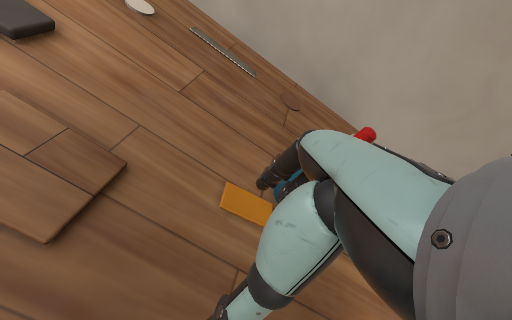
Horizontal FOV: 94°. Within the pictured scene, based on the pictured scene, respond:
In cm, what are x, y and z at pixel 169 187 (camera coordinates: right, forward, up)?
(-11.9, 33.0, -3.8)

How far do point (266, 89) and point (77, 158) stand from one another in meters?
0.475

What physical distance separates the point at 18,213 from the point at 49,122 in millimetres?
116

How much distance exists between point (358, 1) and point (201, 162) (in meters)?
1.354

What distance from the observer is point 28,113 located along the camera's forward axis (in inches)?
11.02

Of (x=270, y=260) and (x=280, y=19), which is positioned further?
(x=280, y=19)

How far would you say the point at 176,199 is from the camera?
0.325 meters

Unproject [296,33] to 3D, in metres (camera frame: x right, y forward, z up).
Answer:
(0.239, 1.420, 0.747)

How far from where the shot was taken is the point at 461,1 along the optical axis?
1.157 m

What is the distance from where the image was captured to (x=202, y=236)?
0.314 metres

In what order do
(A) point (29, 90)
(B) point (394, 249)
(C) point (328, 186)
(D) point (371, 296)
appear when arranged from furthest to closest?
(D) point (371, 296)
(A) point (29, 90)
(C) point (328, 186)
(B) point (394, 249)

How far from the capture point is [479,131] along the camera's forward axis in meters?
1.508

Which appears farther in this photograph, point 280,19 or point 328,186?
point 280,19

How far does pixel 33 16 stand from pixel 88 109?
170 mm

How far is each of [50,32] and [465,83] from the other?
5.974 feet

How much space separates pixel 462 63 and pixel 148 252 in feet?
5.711

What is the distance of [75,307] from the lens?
21.4cm

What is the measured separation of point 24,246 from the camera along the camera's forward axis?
21.9 centimetres

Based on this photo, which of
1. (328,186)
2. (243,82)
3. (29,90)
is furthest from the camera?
(243,82)

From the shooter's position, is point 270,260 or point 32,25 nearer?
point 270,260

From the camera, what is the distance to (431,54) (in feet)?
4.329

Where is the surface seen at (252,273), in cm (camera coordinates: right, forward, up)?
(-0.2, 10.6, -5.0)

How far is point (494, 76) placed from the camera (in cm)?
131.1
